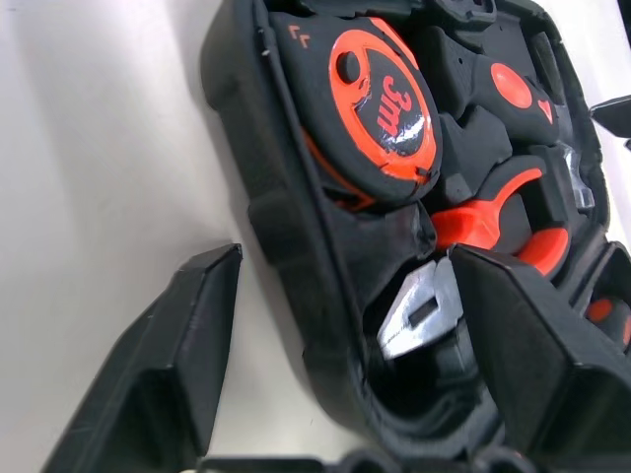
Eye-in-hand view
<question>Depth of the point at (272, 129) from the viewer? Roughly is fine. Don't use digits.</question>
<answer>three inches</answer>
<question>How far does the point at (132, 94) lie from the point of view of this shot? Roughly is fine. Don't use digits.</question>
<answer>four inches</answer>
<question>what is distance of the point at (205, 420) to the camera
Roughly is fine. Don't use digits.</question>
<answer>three inches</answer>
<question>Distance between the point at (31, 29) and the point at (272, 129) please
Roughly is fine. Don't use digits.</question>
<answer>two inches</answer>
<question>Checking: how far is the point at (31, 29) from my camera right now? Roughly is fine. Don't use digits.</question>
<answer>three inches</answer>
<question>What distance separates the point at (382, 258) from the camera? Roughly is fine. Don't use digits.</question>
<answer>four inches</answer>
